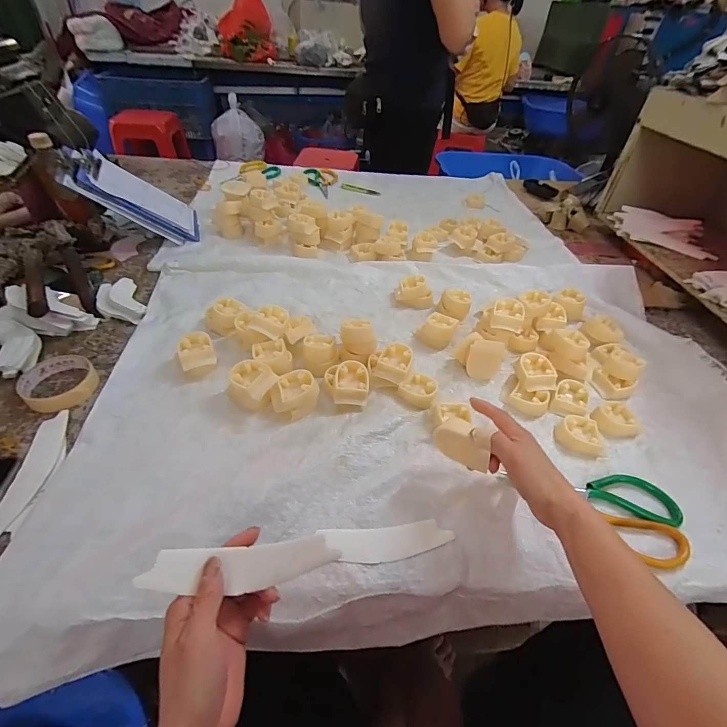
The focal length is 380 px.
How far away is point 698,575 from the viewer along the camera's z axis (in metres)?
0.394

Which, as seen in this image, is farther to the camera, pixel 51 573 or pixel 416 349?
pixel 416 349

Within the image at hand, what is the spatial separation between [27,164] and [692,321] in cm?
132.3

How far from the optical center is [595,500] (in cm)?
44.3

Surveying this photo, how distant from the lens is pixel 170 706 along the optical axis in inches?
9.57

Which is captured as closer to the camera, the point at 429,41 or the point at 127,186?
the point at 127,186

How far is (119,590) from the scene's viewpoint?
12.99 inches

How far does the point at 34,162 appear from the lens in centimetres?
73.7

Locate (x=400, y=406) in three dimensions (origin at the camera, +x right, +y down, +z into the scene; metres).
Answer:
(0.051, 0.059, 0.526)

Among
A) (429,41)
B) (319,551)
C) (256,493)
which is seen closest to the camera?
(319,551)

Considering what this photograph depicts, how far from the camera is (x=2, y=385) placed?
1.673 feet

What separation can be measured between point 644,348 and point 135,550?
772 millimetres

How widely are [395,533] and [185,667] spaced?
0.218m

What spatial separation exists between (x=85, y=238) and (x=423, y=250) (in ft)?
2.242

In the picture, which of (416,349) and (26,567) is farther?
(416,349)

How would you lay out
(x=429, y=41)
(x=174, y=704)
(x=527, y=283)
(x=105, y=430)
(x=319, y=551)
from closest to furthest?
(x=174, y=704)
(x=319, y=551)
(x=105, y=430)
(x=527, y=283)
(x=429, y=41)

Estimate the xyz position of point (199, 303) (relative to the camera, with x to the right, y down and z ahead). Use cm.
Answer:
(-28.6, -10.5, 66.5)

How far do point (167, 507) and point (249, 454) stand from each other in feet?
0.320

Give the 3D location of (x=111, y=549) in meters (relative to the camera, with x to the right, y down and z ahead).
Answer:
(-0.239, 0.176, 0.361)

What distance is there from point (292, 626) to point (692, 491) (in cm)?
48.5

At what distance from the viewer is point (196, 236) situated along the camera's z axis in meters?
0.844

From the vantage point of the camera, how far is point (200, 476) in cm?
42.5

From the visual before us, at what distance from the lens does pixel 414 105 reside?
1292 millimetres
